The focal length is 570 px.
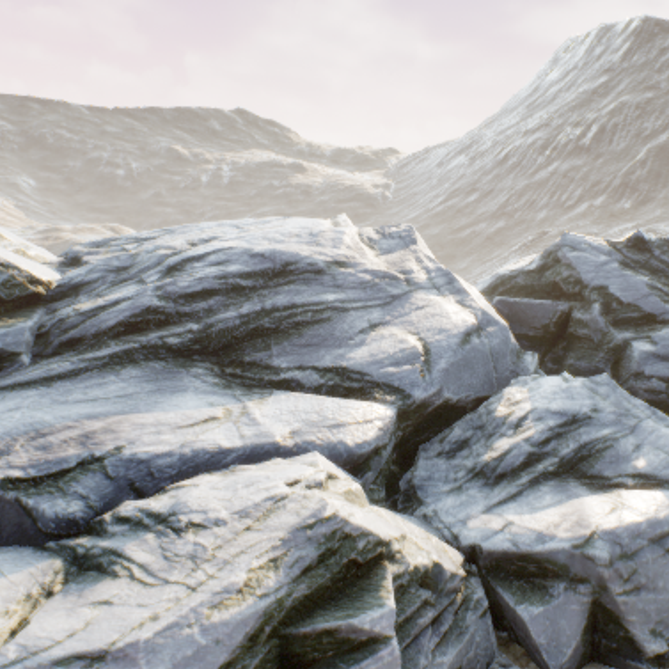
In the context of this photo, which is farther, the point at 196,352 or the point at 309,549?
the point at 196,352

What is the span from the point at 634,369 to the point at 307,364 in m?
9.66

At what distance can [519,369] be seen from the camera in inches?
649

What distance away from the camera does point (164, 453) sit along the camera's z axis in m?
11.9

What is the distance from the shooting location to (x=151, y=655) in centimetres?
706

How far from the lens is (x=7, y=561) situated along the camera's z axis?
10.6 m

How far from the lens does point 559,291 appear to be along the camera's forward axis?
67.2 ft

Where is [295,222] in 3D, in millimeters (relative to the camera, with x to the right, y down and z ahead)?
(-1407, -4331, 21580)

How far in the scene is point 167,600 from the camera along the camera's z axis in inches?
308

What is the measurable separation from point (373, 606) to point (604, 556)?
4.72 meters

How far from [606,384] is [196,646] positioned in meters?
12.0

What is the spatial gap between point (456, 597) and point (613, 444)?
5384 mm

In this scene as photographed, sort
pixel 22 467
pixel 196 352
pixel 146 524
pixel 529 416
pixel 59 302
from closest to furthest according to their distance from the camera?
pixel 146 524 → pixel 22 467 → pixel 529 416 → pixel 196 352 → pixel 59 302

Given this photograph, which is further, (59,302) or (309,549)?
(59,302)

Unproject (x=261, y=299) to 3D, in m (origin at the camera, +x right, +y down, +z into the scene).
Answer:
(-2.05, -1.15, 17.22)

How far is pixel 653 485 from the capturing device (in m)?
11.8

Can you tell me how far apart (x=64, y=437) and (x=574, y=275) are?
16.2 metres

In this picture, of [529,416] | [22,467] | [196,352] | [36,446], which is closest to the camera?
[22,467]

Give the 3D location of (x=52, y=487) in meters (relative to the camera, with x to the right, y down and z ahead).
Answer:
(-4.83, 2.53, 11.32)

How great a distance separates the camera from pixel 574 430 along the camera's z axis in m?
13.4

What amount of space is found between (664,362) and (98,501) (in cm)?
1463

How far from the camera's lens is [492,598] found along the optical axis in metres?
11.3

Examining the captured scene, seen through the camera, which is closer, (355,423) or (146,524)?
(146,524)
